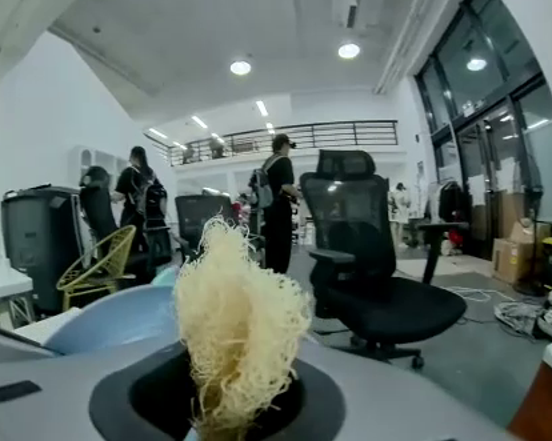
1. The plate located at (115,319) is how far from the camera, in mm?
114 mm
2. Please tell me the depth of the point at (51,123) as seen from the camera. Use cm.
139.8 cm
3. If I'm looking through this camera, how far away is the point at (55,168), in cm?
152.9 cm
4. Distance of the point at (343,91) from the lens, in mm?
5378 mm
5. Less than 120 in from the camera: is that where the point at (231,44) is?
No
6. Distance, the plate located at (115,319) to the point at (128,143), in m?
4.044 m
